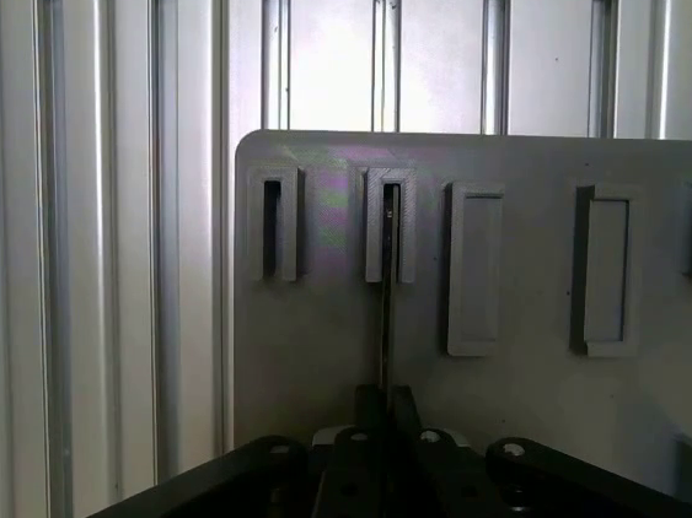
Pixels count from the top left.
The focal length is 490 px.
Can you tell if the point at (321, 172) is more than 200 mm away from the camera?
no
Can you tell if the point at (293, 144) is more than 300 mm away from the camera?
no
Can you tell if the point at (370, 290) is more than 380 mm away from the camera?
no
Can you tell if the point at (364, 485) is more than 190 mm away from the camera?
no
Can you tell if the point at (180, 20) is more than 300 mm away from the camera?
no
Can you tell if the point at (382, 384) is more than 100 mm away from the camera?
yes
